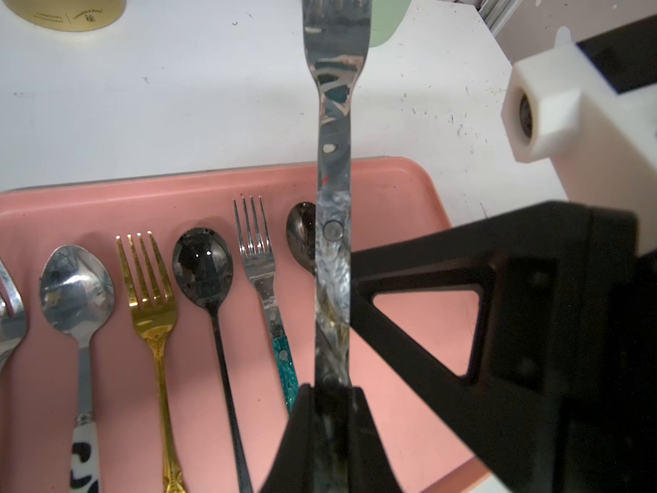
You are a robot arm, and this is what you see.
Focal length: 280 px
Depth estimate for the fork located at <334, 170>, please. 8.9 centimetres
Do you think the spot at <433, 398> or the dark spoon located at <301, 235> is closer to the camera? the spot at <433, 398>
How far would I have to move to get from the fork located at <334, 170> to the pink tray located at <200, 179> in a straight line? 18.1 centimetres
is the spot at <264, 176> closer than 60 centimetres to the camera yes
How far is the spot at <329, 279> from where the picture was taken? 8.9 centimetres
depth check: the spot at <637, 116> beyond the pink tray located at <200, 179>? no
